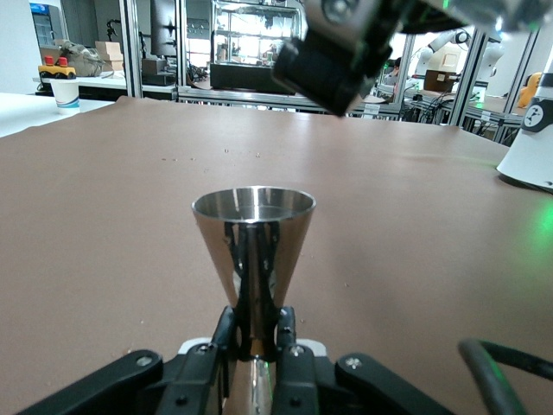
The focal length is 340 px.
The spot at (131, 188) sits 0.446 m from the camera.
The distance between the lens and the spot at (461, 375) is 0.211 m.
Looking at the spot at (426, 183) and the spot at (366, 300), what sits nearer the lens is the spot at (366, 300).
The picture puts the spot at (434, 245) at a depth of 0.371 m.
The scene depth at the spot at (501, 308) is 0.277 m.
